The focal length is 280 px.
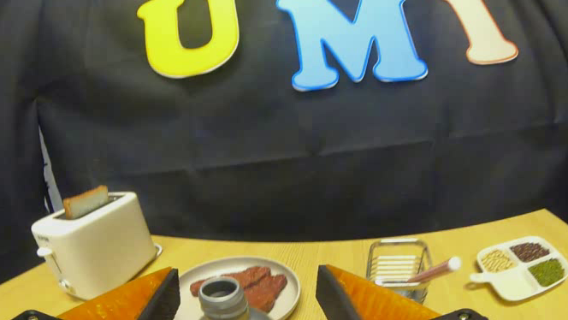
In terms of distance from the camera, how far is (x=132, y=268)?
1.416 feet

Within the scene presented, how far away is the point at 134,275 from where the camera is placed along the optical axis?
433mm

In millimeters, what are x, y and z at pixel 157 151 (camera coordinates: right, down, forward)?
(-318, -24, 660)

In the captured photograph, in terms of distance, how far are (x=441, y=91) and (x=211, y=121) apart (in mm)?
531

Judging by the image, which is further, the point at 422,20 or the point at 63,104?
the point at 63,104

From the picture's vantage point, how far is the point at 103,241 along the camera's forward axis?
0.38 meters

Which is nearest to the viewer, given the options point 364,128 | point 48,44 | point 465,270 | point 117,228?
point 465,270

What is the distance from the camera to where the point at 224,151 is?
24.91 inches

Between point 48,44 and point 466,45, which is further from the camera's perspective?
point 48,44

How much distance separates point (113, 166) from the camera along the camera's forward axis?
2.259 ft

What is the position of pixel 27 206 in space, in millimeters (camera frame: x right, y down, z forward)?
(-828, 178, 619)

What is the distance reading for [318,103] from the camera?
23.06 inches

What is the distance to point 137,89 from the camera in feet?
2.11

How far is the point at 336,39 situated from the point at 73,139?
821 millimetres

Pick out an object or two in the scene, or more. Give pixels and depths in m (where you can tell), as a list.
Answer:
- white toaster (95, 243): 0.366 m
- small wire basket (398, 263)
- plate (280, 311): 0.312 m
- white divided dish (523, 265)

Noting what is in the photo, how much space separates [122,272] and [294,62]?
1.955 ft

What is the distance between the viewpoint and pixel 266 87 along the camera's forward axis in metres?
0.60

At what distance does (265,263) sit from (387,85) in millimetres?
469
